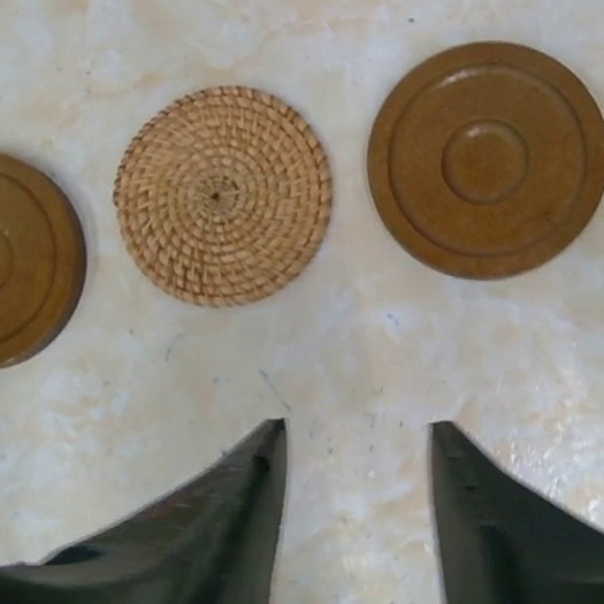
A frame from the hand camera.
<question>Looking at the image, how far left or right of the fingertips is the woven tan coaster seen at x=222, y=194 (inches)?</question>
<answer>Left by 2.7 inches.</answer>
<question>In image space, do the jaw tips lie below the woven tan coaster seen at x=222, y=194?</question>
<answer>Yes.</answer>
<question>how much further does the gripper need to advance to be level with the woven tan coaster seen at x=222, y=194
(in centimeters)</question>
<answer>About 17.1 centimeters.</answer>
